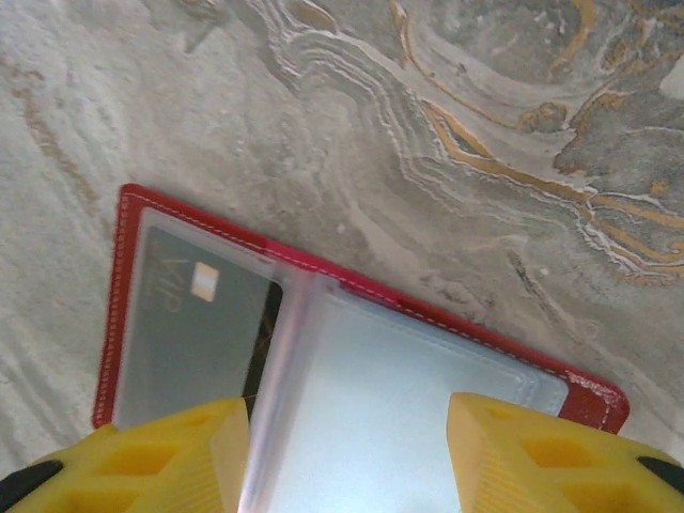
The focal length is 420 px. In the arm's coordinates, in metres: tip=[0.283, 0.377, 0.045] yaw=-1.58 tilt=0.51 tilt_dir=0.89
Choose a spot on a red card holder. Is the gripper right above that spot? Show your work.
Red card holder: at (594, 403)
Spot straight below the gripper: (387, 368)
Error right in the picture ≈ 0.052 m
Error up in the picture ≈ -0.002 m
Picture right, in the arm's axes = (cos(yaw), sin(yaw)) = (cos(-1.58), sin(-1.58)) = (-0.009, -1.000)
Picture up, in the arm's axes = (-sin(yaw), cos(yaw)) = (1.000, -0.009)
Move = error right * picture right + error up * picture up = 0.052 * (-0.009, -1.000) + (-0.002) * (1.000, -0.009) = (-0.002, -0.052) m
Target = tip + move = (0.283, 0.377) + (-0.002, -0.052) = (0.281, 0.325) m
Length of the move = sqrt((-0.002)^2 + (-0.052)^2) = 0.052 m
Lined up (within 0.02 m)? 0.052 >= 0.02, so no
